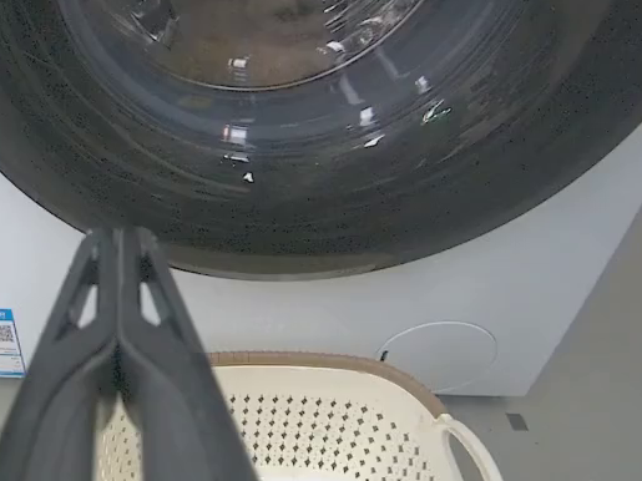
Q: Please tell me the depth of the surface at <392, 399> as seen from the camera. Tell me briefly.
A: Around 570 mm.
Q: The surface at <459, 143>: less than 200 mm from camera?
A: Nope
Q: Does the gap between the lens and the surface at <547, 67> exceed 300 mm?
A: Yep
